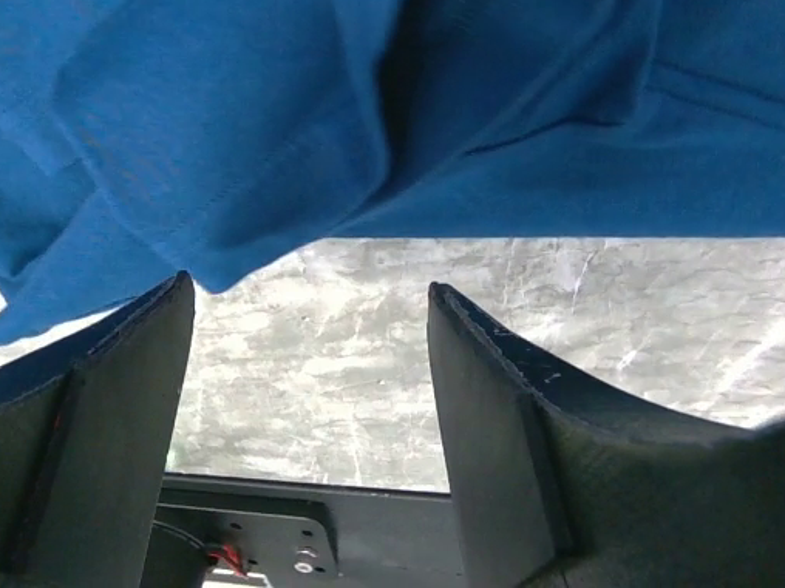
Operator: What's the straight-line gap from fingertip to the t-shirt at (135,64) (centimeters)? Tell me briefly.
Robot: Looks like 7.4 centimeters.
